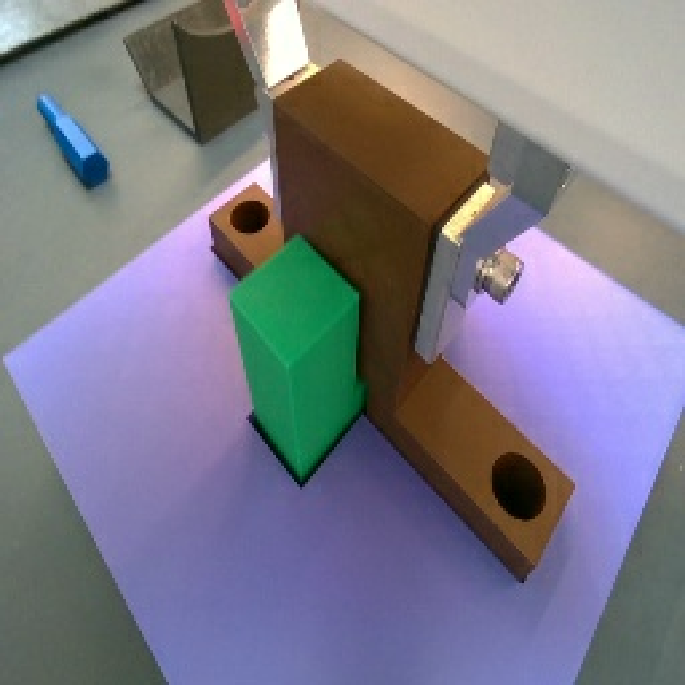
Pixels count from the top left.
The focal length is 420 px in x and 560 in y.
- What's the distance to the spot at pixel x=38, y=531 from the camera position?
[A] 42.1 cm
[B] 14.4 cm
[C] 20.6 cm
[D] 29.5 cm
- C
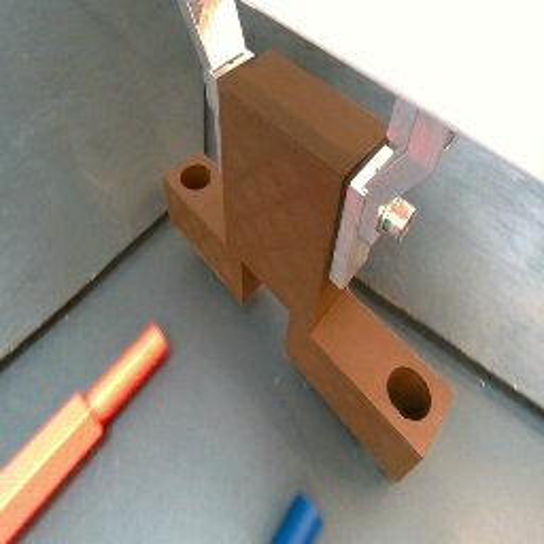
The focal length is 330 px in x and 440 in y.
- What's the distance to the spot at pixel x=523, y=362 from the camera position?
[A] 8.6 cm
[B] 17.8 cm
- B
